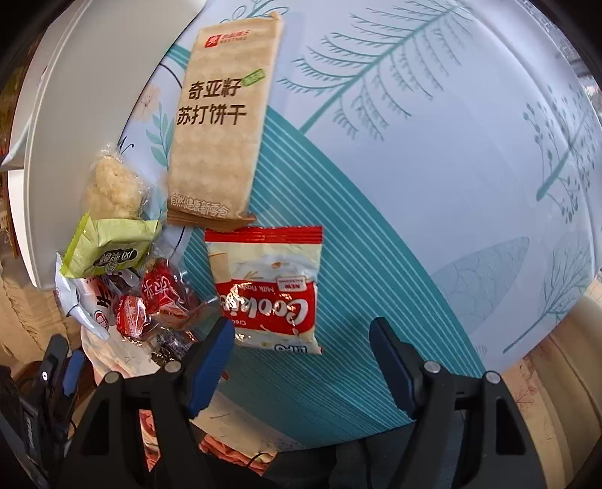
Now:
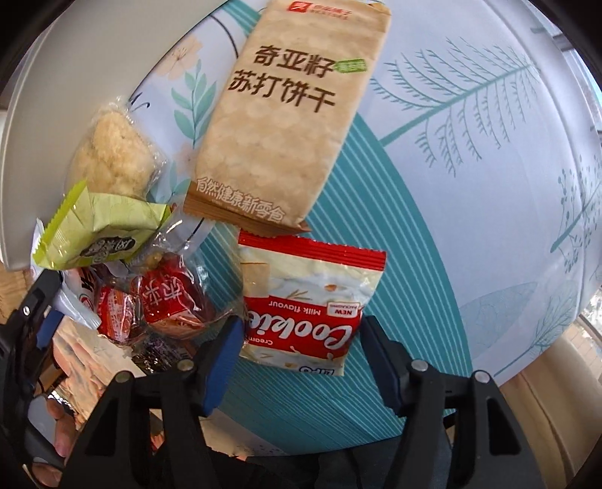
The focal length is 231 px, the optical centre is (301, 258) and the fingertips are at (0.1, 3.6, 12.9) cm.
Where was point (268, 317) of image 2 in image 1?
[235, 299]
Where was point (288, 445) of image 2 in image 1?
[304, 437]
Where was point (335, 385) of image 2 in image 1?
[322, 366]
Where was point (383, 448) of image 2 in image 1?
[394, 437]
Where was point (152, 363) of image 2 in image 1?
[167, 358]
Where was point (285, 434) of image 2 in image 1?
[297, 425]
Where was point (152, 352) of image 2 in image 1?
[167, 348]
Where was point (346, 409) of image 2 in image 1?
[344, 394]
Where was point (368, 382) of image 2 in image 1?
[356, 363]
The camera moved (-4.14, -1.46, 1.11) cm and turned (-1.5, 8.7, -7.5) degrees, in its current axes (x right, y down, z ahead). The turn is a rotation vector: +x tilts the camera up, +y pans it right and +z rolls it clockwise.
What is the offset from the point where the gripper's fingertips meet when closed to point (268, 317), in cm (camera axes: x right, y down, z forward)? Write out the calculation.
Match in image 1: (235, 299)
Lens distortion: small
Without the rotation = (235, 299) rotated by (1.5, -8.7, 7.5) degrees = (191, 283)
Parallax in x = 191 - 268 = -77 px
Pixels from centre = 191 - 301 = -110 px
Depth = (focal length · move right - pixels from centre · move ahead) / parallax = (231 · (-4.14) - (-110) · 1.11) / (-77) = (-956.34 - (-122.1)) / (-77) = -834.24 / (-77) = 10.8 cm
Right of the camera = (x - centre x) · depth / focal length = (268 - 301) · 10.8 / 231 = -1.5 cm
Down from the camera = (y - centre y) · depth / focal length = (317 - 258) · 10.8 / 231 = 2.8 cm
From the fingertips = (right, down, depth) - fingertips = (-1.5, 2.8, 10.8) - (0.1, 3.6, 12.9) = (-1.6, -0.8, -2.1) cm
Between the fingers? maybe
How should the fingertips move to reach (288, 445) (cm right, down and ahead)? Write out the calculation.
Match in image 1: (304, 437)
Lens distortion: noticeable, but triangulation still works here
Without the rotation = (304, 437) rotated by (1.5, -8.7, 7.5) degrees = (246, 427)
Parallax in x = 246 - 288 = -42 px
Pixels from centre = 246 - 301 = -55 px
Depth = (focal length · move right - pixels from centre · move ahead) / parallax = (231 · (-4.14) - (-55) · 1.11) / (-42) = (-956.34 - (-61.05)) / (-42) = -895.29 / (-42) = 21.3 cm
Right of the camera ≈ -1.6 cm
Down from the camera ≈ 22.9 cm
From the fingertips = (right, down, depth) - fingertips = (-1.6, 22.9, 21.3) - (0.1, 3.6, 12.9) = (-1.7, 19.3, 8.4) cm
Between the fingers? no
